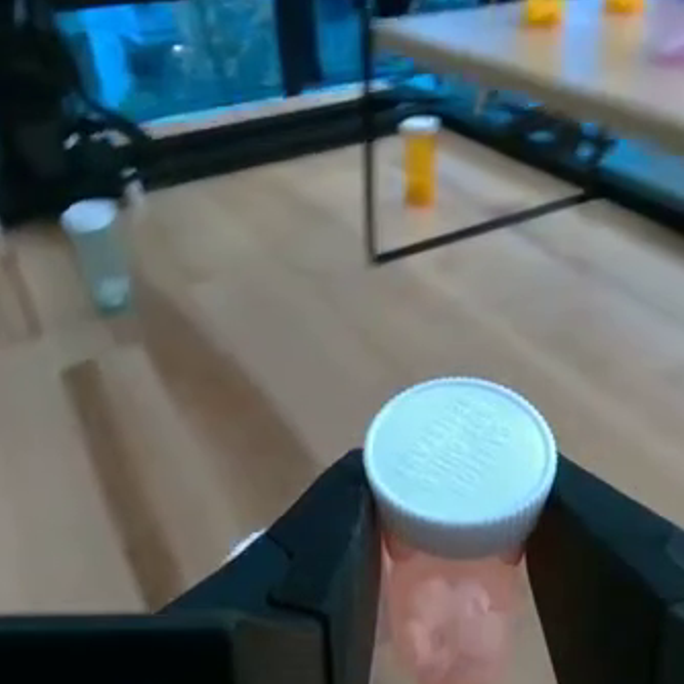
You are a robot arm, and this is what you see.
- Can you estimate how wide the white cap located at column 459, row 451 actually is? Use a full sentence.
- The physical width of the white cap located at column 459, row 451 comes out to 2.5 cm.
